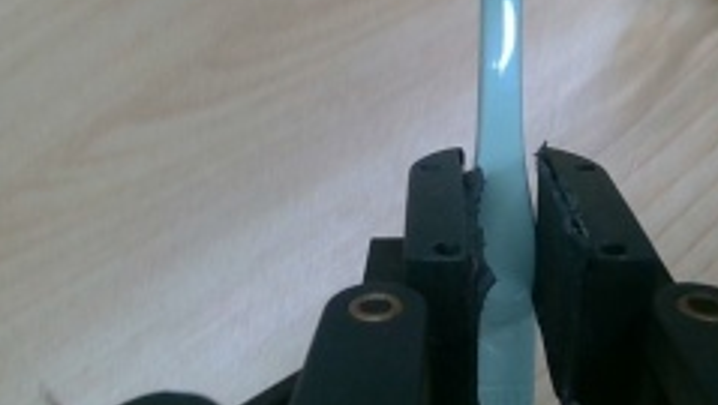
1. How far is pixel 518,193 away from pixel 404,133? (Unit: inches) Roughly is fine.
They're about 4 in apart.
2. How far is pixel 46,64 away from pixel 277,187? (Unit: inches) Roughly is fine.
They're about 4 in apart.
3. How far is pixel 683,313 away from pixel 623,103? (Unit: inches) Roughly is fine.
They're about 6 in apart.
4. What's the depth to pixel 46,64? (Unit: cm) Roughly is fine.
About 23 cm from the camera.
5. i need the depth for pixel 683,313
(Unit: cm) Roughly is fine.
7 cm, roughly.
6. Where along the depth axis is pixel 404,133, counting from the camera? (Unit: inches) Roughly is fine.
I'd estimate 8 in.
